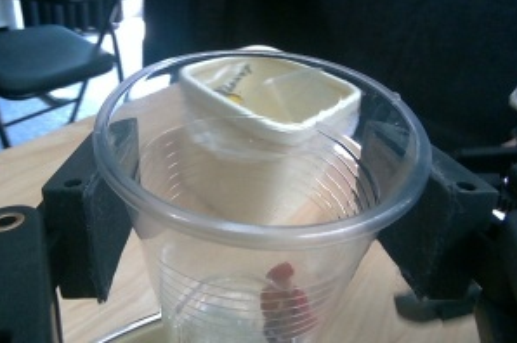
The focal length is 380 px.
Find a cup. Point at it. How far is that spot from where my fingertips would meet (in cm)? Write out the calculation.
Where the fingertips would meet: pixel (247, 160), depth ≈ 11.4 cm
Cup: pixel (264, 196), depth ≈ 13.8 cm
Forward = object depth - fingertip depth = 13.8 - 11.4 = 2.4 cm
Right of the fingertips ≈ 0.8 cm
Down from the fingertips ≈ 1.5 cm
Total distance = sqrt(forward^2 + right^2 + down^2) = sqrt(2.4^2 + 0.8^2 + 1.5^2) = 2.9 cm
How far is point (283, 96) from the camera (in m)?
0.120
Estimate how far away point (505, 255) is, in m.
0.063
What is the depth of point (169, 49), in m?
1.643
